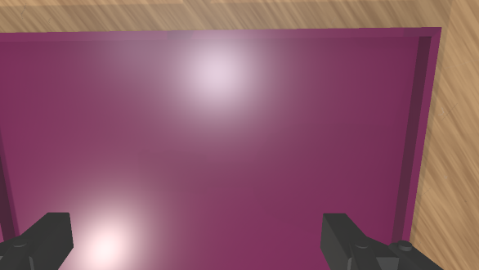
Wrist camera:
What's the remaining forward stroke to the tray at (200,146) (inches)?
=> 4.0 inches.
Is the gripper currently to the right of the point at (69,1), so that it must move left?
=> Yep.
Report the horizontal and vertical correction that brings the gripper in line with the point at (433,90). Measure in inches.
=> 6.0 inches to the right and 1.8 inches up.
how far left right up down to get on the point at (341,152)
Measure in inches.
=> 3.7 inches to the right and 0.1 inches up.
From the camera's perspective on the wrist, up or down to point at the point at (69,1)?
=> Up.
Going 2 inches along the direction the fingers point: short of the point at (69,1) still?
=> Yep.
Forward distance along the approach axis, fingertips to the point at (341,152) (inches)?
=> 4.0 inches.
